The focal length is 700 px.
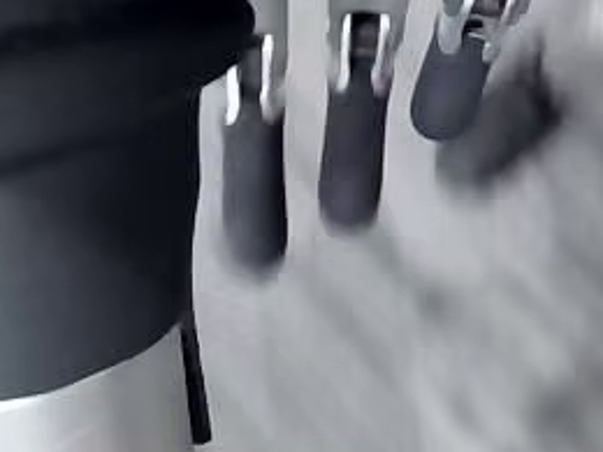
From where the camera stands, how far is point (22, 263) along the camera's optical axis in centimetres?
5.4

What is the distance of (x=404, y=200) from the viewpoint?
0.628m

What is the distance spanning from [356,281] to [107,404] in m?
0.607

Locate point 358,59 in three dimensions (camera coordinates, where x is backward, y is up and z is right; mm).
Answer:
(-161, 39, 13)

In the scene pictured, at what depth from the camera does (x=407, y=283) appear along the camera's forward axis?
647mm

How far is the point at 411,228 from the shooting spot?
0.630m

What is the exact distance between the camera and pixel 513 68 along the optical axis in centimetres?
58.2

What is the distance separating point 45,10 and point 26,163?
0.037ft

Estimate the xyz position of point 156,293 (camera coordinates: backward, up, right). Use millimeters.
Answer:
(-64, -6, -13)

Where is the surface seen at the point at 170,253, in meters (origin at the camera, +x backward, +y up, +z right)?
(-0.065, -0.002, -0.012)

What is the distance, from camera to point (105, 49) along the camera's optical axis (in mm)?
53

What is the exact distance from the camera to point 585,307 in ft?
1.937

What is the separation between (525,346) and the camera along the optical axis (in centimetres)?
61.3

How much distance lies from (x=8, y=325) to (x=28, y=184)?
0.012 metres

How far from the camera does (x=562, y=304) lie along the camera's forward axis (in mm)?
597
